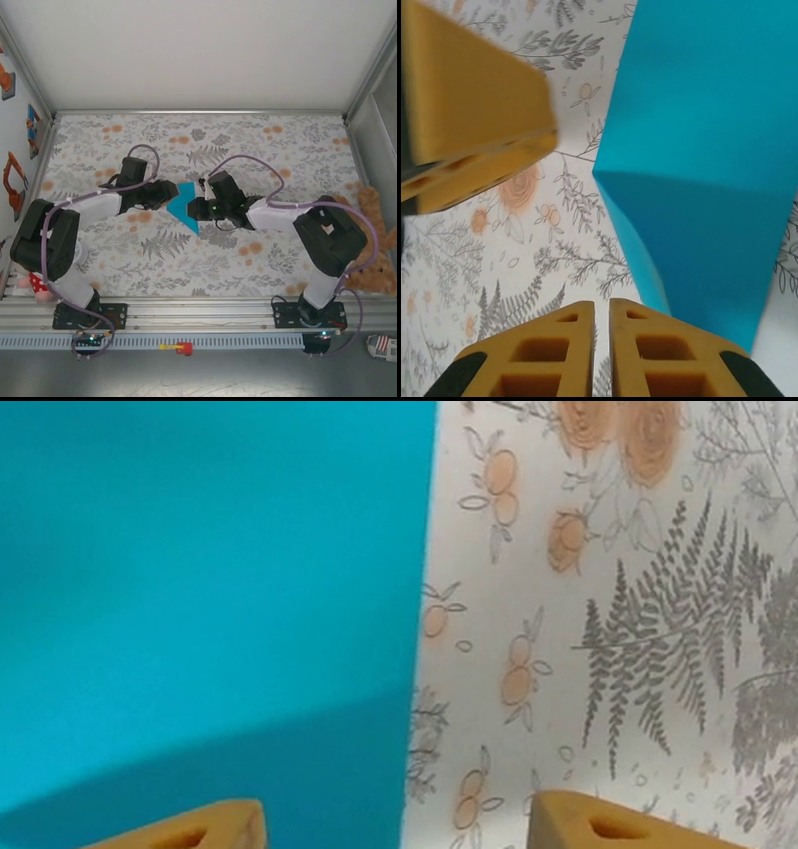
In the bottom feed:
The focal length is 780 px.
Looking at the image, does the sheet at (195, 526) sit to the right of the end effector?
nope

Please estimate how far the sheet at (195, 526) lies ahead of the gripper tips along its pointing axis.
approximately 2.2 inches

